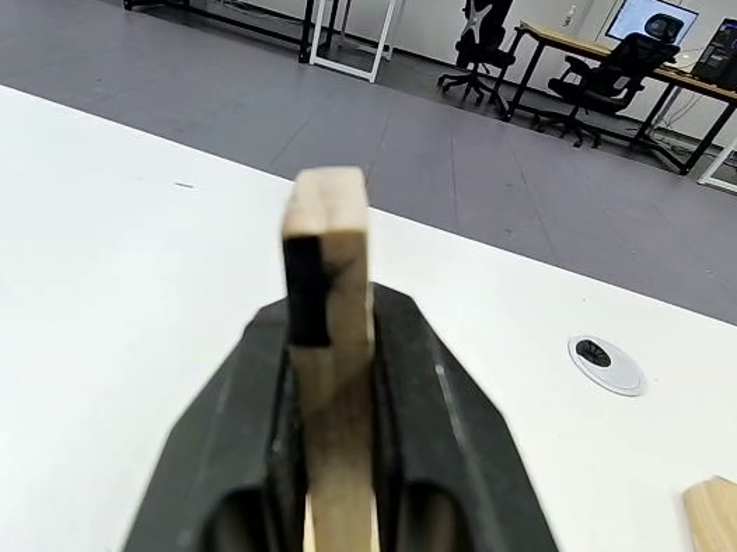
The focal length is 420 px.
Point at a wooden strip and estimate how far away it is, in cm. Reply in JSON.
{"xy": [334, 328], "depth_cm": 6.3}
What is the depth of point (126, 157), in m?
0.451
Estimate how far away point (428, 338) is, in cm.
7.2
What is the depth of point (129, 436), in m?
0.221
